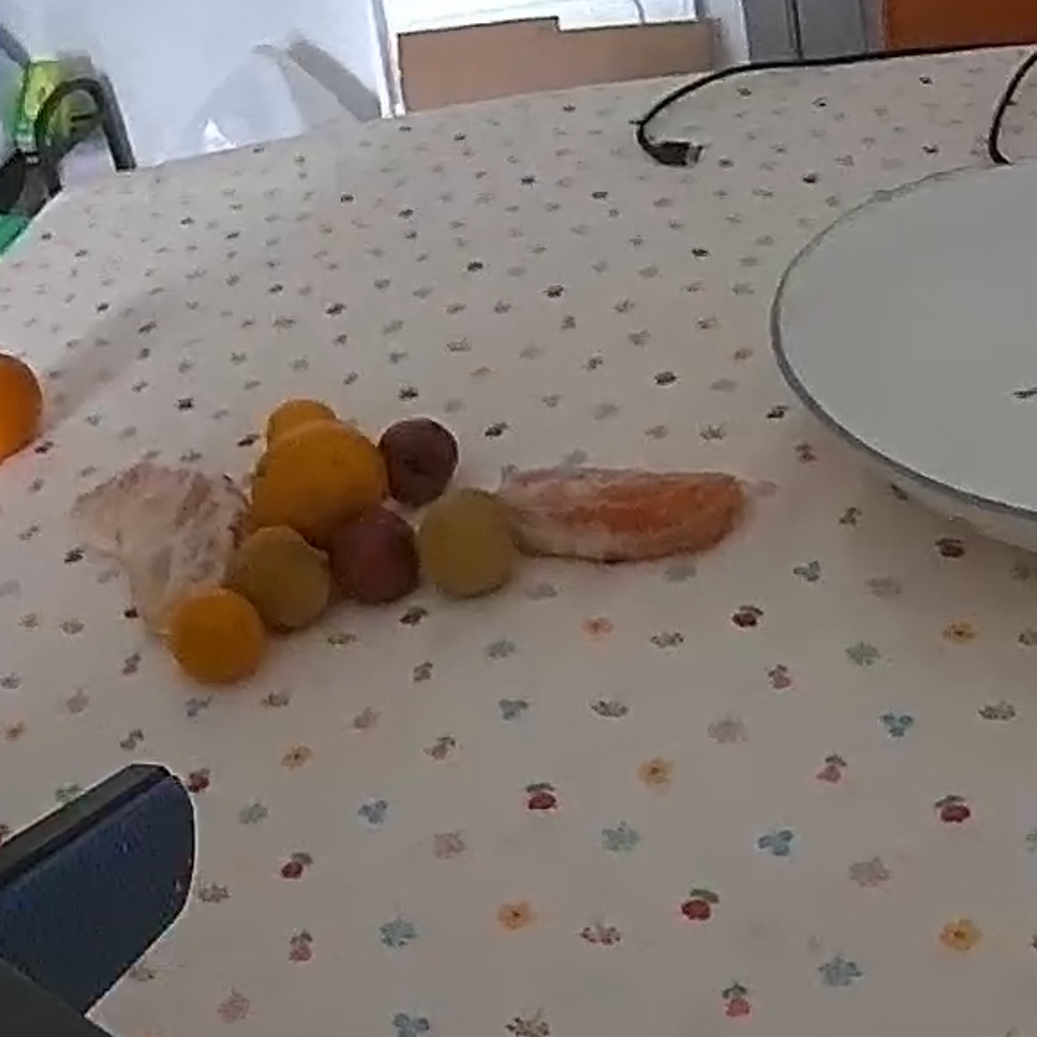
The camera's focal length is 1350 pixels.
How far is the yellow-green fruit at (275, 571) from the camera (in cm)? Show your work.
Real size: about 2.9 cm
Edges: (244, 540), (320, 616)
Apparent size = sqrt((320 - 244)^2 + (616 - 540)^2) = 107 px
Depth = focal length * real size / apparent size = 1350 * 2.9 / 107 = 36.6 cm
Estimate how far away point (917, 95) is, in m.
0.60
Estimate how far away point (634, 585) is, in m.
0.35
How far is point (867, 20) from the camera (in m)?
1.77
